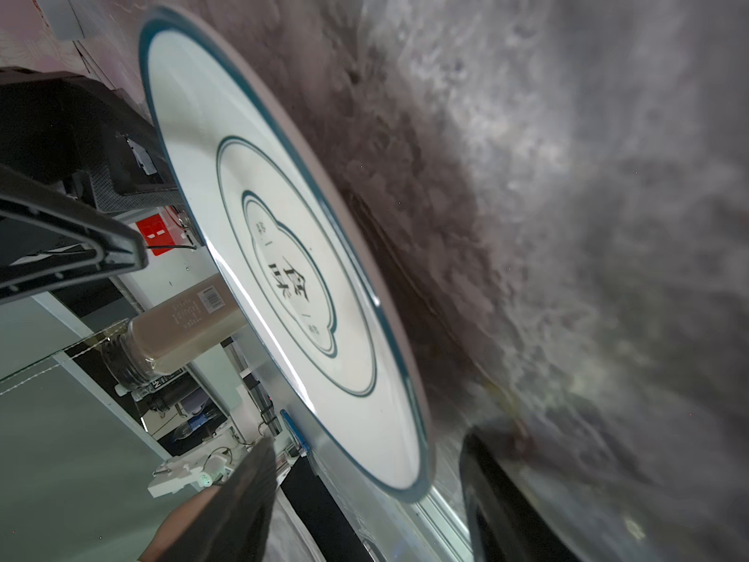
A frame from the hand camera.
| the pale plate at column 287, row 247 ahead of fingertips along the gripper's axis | 0.04 m |
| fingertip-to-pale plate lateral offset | 0.03 m left |
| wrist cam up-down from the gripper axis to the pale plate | 0.05 m up |
